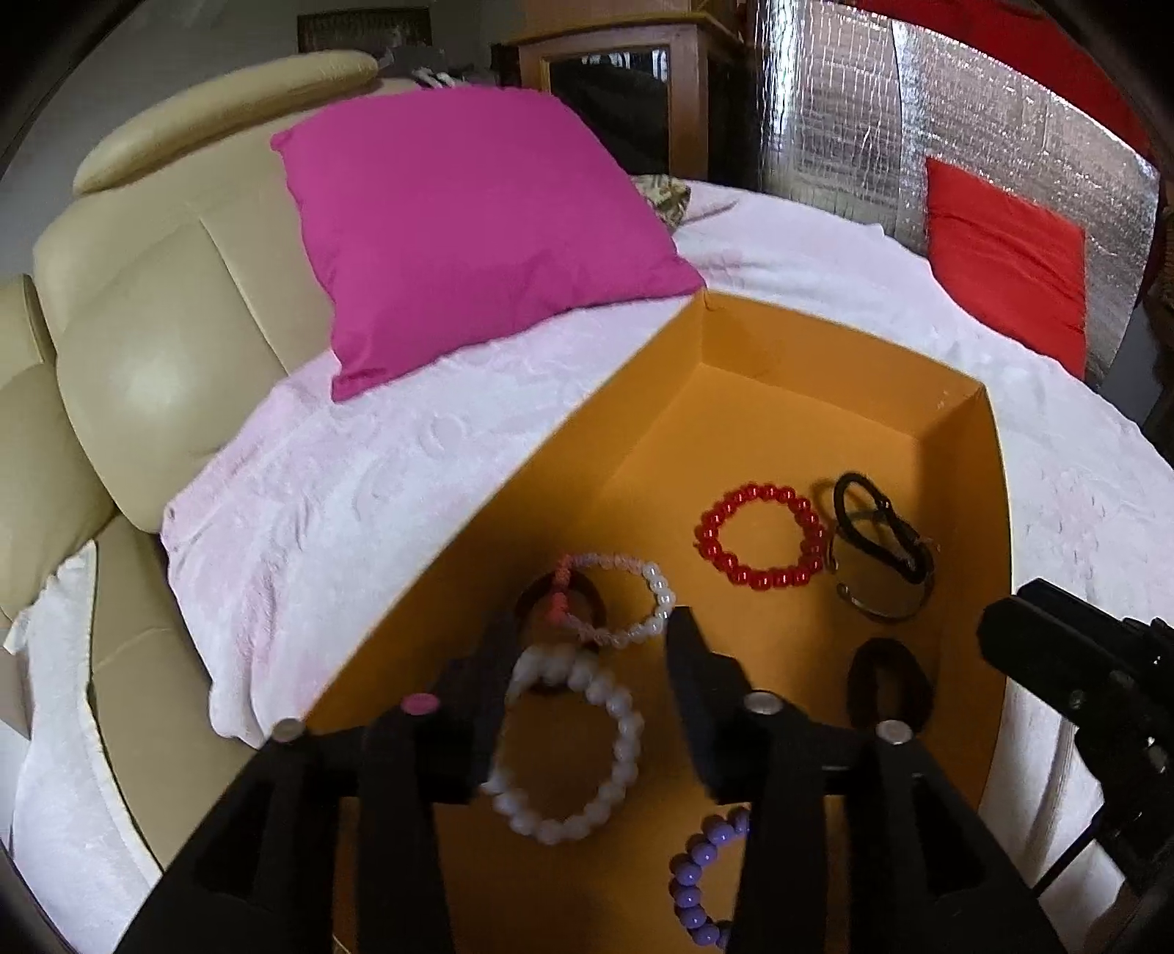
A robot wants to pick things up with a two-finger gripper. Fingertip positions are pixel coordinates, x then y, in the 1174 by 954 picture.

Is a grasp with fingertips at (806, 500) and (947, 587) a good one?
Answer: No

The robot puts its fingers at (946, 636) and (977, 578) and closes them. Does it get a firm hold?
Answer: No

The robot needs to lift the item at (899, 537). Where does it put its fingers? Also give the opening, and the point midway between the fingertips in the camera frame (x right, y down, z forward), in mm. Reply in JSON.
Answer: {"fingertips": [[802, 539], [913, 502]], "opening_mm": 79, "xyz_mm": [141, 8, 198]}

